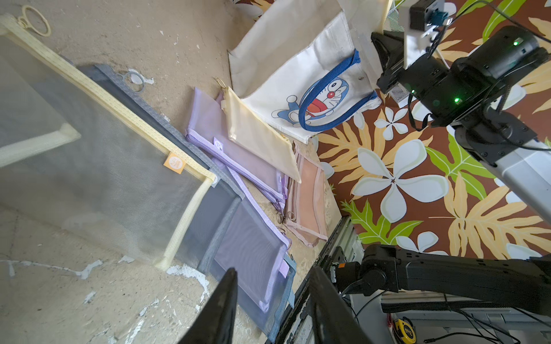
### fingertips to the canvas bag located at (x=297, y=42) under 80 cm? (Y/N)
Y.

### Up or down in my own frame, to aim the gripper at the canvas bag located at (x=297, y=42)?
Up.

